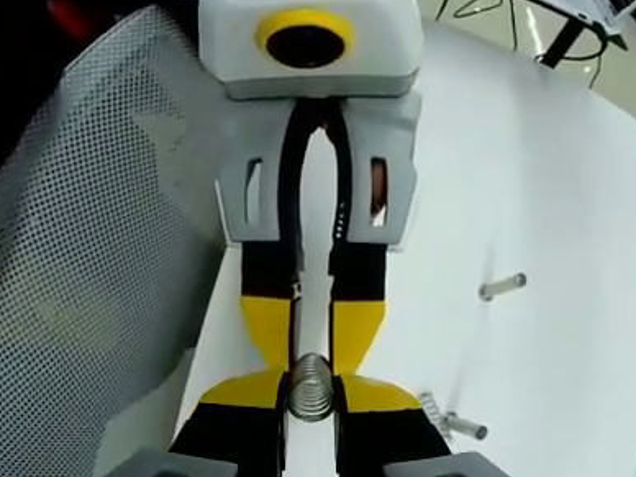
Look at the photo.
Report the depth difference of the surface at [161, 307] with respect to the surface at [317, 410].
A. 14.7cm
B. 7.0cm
A
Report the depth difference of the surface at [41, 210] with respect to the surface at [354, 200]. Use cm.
2.6cm.
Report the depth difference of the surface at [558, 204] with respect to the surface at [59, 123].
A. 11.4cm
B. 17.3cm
B
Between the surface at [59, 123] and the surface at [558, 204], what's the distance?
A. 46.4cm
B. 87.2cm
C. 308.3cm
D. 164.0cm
A
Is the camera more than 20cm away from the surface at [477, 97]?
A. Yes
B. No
A
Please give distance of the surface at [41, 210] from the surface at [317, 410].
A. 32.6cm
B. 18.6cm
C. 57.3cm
B
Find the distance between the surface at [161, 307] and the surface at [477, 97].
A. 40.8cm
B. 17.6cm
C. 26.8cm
A
